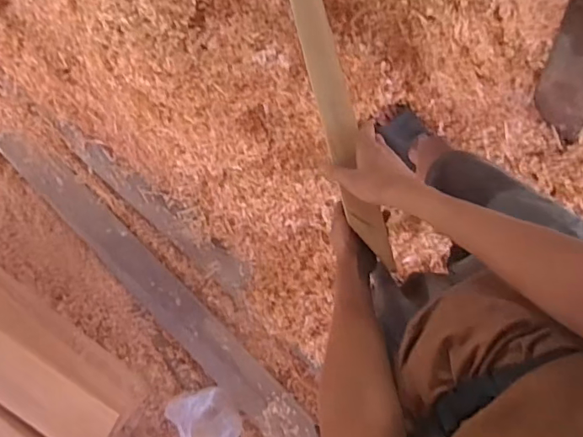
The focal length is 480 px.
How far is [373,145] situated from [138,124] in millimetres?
952

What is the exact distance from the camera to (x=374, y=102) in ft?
4.401

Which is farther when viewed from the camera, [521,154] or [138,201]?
[138,201]

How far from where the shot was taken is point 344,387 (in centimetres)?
49.2

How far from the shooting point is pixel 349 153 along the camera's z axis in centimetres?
66.4

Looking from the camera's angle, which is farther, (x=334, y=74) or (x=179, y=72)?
(x=179, y=72)

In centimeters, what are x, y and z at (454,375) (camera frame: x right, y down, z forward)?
(15.4, 14.9, 47.7)

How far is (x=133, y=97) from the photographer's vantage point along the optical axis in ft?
4.331

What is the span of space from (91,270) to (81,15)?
0.791 metres

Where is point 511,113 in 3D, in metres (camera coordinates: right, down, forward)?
(0.576, -0.278, 1.290)

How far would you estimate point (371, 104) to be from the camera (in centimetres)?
134.1

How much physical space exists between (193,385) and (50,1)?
1.263 meters

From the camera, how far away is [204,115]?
128.1cm

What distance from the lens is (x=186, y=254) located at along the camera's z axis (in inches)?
58.20

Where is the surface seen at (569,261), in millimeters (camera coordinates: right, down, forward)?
(239, 36, 434)

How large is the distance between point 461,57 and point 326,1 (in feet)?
1.287

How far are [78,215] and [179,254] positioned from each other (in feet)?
1.196

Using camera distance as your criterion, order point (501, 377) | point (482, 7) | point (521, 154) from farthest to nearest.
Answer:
1. point (521, 154)
2. point (482, 7)
3. point (501, 377)

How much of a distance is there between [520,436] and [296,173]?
3.455ft

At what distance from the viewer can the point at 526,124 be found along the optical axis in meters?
1.295

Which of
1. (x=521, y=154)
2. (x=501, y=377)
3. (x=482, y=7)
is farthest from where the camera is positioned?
(x=521, y=154)

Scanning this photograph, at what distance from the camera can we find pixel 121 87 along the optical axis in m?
1.322
